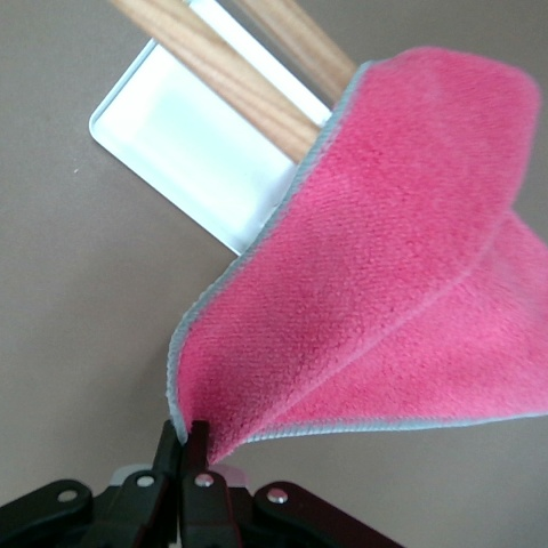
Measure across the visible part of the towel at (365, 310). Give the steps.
Real span ≈ 12.9 cm
Opposite edges: (338, 105), (382, 430)
Apparent span = √((382 - 338)² + (430 - 105)²) = 328 px
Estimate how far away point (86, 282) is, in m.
0.266
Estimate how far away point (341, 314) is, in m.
0.154
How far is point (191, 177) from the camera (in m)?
0.266
